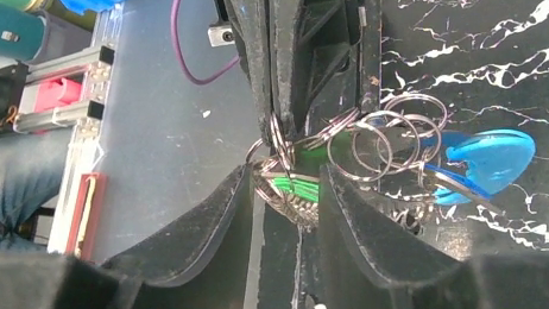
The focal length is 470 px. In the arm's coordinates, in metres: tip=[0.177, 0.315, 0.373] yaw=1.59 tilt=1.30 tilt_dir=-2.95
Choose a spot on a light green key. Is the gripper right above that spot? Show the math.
Light green key: pixel (296, 185)
Where the gripper would land: (309, 184)
Gap right in the picture ≈ -0.005 m
Gap up in the picture ≈ 0.000 m
Picture right, in the arm's axes = (cos(yaw), sin(yaw)) = (cos(1.59), sin(1.59)) = (-0.019, 1.000)
Picture up, in the arm's axes = (-sin(yaw), cos(yaw)) = (-1.000, -0.019)
Move = gap right · picture right + gap up · picture up = -0.005 · (-0.019, 1.000) + 0.000 · (-1.000, -0.019) = (0.000, -0.005) m
Goal = tip + move = (0.177, 0.315) + (0.000, -0.005) = (0.177, 0.310) m
Distance to move = √(0.000² + (-0.005)²) = 0.005 m
Lined up (within 0.02 m)? 0.005 < 0.02, so yes
